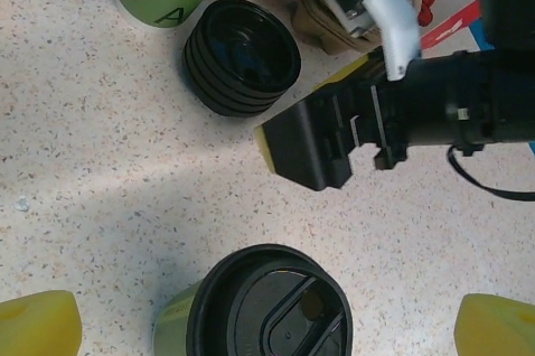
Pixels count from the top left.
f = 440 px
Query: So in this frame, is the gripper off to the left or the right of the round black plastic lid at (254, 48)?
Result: right
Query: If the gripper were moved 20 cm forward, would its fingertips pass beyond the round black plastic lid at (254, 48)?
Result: No
